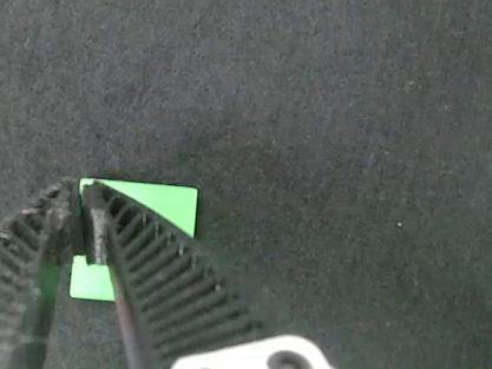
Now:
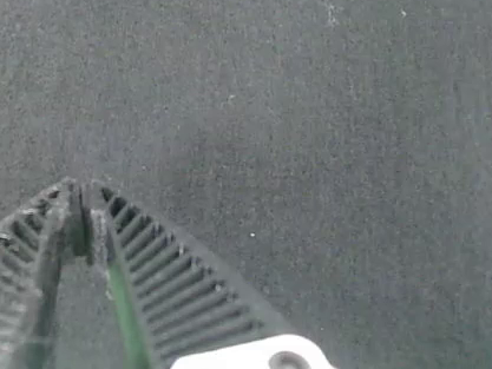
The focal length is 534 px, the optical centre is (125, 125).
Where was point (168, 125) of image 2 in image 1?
[342, 99]
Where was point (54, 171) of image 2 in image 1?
[222, 123]
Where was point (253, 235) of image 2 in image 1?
[402, 224]
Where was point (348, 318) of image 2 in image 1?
[472, 320]
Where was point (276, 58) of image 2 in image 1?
[466, 52]
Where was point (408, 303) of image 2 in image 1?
out of view
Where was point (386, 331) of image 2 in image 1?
out of view
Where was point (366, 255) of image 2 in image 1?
out of view
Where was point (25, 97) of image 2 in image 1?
[207, 42]
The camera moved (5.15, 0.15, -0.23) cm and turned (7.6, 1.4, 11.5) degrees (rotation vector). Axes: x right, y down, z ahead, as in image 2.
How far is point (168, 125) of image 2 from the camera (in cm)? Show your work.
In image 1: (342, 99)
Lens distortion: small
With the camera's turn undone = (342, 99) rotated by (-7.6, -1.4, -11.5) degrees = (324, 128)
Shift in x = 324 - 168 = 156 px
Pixels from centre = 324 - 125 = 199 px
Depth = (focal length * move right - pixels from centre * move ahead) / shift = (534 * 5.15 - 199 * (-0.23)) / 156 = (2750.1 - (-45.77)) / 156 = 2795.87 / 156 = 17.9 cm
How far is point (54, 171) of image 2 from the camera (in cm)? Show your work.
In image 1: (222, 123)
Lens distortion: small
With the camera's turn undone = (222, 123) rotated by (-7.6, -1.4, -11.5) degrees = (214, 175)
Shift in x = 214 - 54 = 160 px
Pixels from centre = 214 - 125 = 89 px
Depth = (focal length * move right - pixels from centre * move ahead) / shift = (534 * 5.15 - 89 * (-0.23)) / 160 = (2750.1 - (-20.47)) / 160 = 2770.57 / 160 = 17.3 cm
